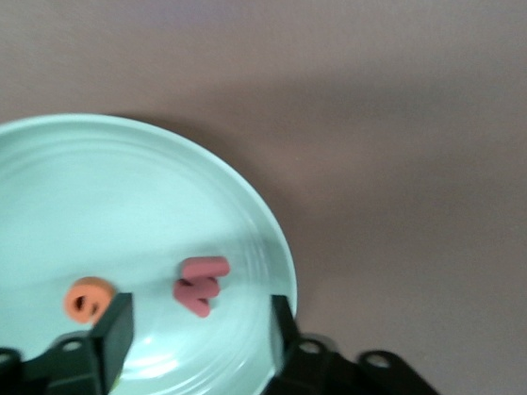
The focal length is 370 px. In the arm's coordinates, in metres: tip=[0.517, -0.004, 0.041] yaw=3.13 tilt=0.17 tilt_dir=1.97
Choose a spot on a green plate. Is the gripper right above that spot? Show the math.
Green plate: pixel (40, 203)
Spot straight below the gripper: (202, 275)
Gap right in the image ≈ -0.079 m
Gap up in the image ≈ 0.044 m
Image right, in the arm's axes = (cos(yaw), sin(yaw)) = (cos(3.13), sin(3.13)) = (-1.000, 0.012)
Image up, in the arm's axes = (-sin(yaw), cos(yaw)) = (-0.012, -1.000)
Move = gap right × image right + gap up × image up = -0.079 × (-1.000, 0.012) + 0.044 × (-0.012, -1.000) = (0.078, -0.045) m
New position = tip + move = (0.517, -0.004) + (0.078, -0.045) = (0.595, -0.049) m
Length of the move = √(0.078² + (-0.045)²) = 0.090 m
Lined up (within 0.02 m)? 0.090 ≥ 0.02, so no
